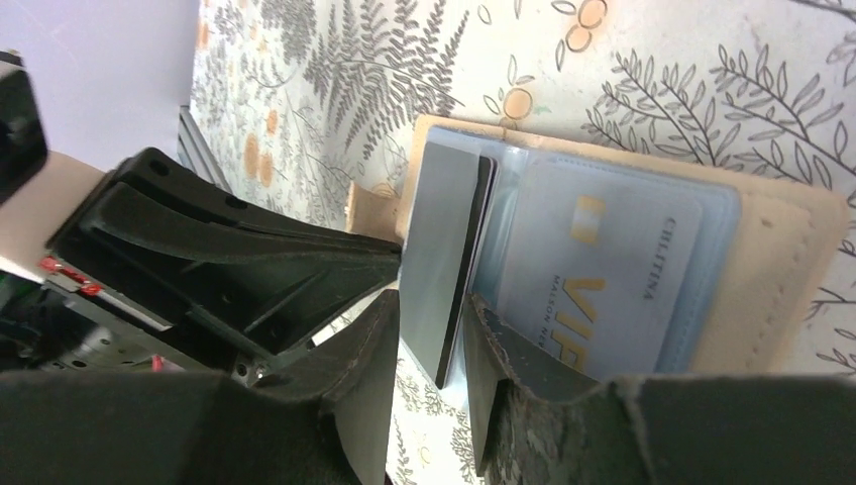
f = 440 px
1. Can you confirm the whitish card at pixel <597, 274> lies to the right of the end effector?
yes
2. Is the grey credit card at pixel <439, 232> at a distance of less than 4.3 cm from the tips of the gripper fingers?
yes
